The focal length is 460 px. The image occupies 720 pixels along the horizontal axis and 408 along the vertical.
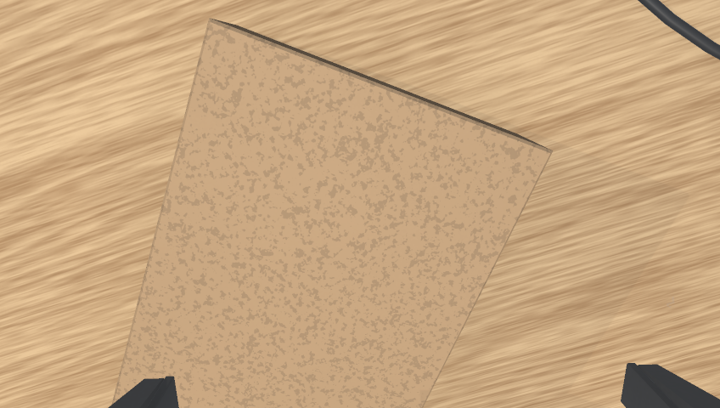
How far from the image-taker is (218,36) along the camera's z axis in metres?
0.112

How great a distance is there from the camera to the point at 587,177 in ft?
0.513

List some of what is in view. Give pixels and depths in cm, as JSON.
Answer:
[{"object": "box", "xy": [318, 234], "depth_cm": 12.9}]

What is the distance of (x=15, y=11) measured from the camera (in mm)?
138

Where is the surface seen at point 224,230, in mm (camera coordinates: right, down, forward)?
(-38, 8, 128)

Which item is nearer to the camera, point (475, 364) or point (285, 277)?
point (285, 277)

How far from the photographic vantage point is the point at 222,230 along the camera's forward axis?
128 millimetres

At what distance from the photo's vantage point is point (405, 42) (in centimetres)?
14.2

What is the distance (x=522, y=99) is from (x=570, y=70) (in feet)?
0.056

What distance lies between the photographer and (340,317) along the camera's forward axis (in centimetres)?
13.8

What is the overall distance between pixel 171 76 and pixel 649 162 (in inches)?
6.33

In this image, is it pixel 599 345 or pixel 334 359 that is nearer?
pixel 334 359

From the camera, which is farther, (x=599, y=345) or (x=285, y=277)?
(x=599, y=345)

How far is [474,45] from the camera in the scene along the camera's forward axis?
5.61 inches

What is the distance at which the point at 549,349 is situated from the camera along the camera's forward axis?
178mm

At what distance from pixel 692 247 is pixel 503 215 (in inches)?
3.51

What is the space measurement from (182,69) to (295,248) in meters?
0.068

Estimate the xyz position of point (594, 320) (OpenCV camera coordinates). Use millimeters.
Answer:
(90, 44, 174)
